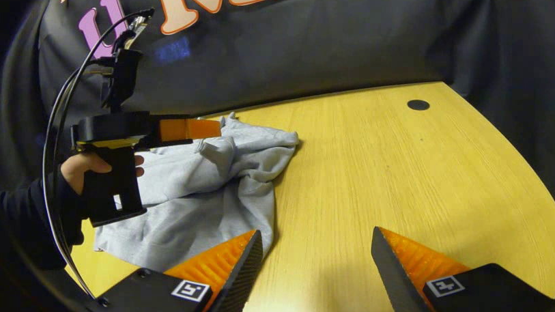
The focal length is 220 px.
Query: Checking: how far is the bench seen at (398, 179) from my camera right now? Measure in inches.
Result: About 11.6in.
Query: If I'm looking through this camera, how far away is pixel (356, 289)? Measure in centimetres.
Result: About 19.3cm.
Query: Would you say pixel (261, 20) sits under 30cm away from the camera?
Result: No.
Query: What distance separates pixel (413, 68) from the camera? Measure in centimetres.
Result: About 48.9cm.
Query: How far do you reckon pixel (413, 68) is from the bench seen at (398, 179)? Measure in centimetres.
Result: About 42.9cm.
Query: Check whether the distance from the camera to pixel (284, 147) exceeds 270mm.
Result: Yes.
